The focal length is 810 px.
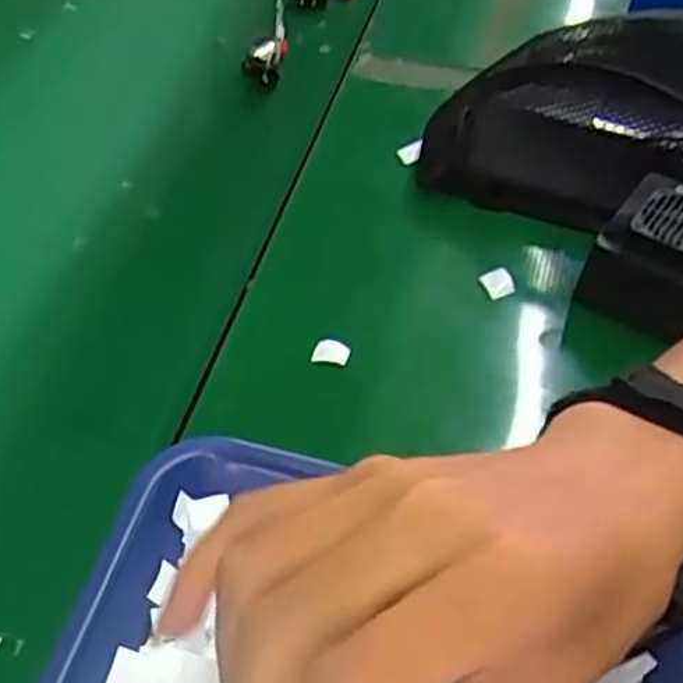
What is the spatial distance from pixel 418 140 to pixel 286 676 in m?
0.46

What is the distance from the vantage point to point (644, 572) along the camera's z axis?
20.3 cm

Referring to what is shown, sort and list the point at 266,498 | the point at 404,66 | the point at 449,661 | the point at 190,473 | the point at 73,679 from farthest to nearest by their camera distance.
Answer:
the point at 404,66 > the point at 190,473 > the point at 73,679 > the point at 266,498 > the point at 449,661

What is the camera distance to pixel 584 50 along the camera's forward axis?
1.858ft

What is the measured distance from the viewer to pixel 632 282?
473 mm

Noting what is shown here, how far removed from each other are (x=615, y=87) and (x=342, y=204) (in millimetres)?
169

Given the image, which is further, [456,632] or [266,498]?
[266,498]

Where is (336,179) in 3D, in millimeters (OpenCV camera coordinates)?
(-6, -106, 562)

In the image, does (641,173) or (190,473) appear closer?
(190,473)

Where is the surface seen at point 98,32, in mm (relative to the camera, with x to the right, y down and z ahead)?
(-203, -254, 687)

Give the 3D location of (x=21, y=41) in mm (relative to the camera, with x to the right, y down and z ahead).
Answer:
(-263, -245, 671)

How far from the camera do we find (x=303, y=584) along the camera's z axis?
0.600 feet

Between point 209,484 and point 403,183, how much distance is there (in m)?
0.29

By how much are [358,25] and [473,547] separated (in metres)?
0.64

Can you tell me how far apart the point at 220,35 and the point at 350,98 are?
0.448ft

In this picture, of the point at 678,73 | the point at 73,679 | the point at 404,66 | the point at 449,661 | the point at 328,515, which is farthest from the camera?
the point at 404,66

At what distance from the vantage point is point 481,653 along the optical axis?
16.8 cm

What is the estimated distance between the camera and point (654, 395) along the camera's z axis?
10.22 inches

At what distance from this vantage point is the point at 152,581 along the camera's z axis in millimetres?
354

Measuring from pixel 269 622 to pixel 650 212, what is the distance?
0.36 metres

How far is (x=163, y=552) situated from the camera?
1.192ft

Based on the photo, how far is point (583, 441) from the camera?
24.9 centimetres

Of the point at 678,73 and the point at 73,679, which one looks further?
the point at 678,73
